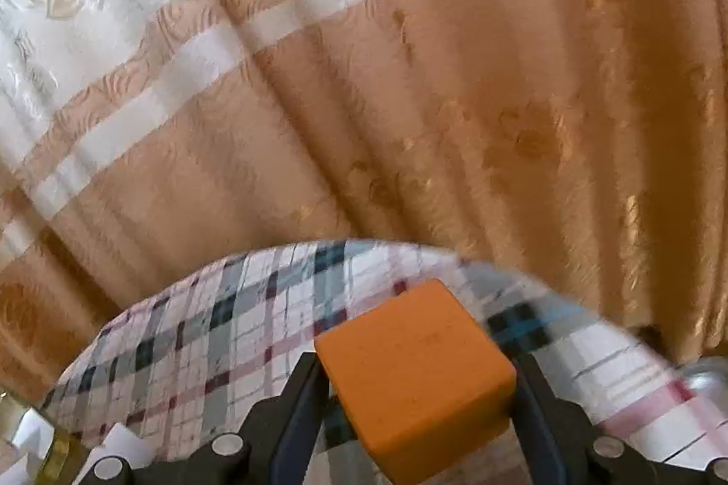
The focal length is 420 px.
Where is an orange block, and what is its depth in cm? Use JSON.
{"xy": [423, 386], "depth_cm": 9.4}
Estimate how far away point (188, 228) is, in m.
0.327
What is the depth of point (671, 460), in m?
0.100
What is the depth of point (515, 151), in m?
0.432
